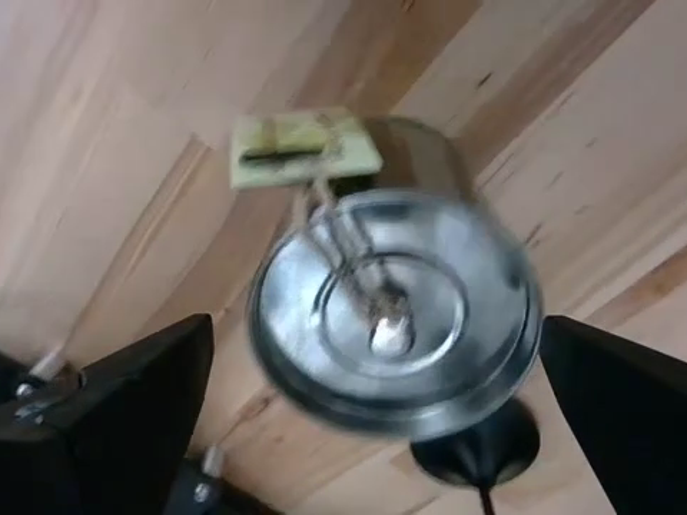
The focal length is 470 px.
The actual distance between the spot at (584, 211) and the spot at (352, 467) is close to 19.0cm.
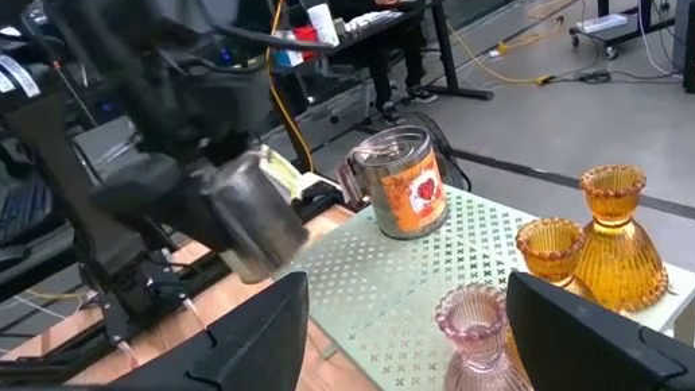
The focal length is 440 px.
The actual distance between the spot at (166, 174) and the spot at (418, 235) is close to 24.0cm.
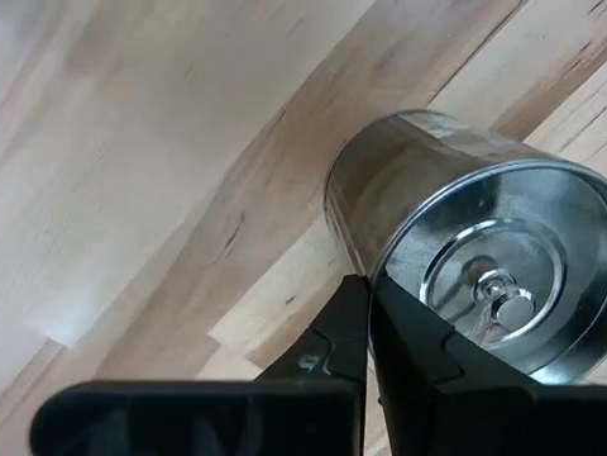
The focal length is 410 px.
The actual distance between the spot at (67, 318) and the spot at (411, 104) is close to 16.3cm.
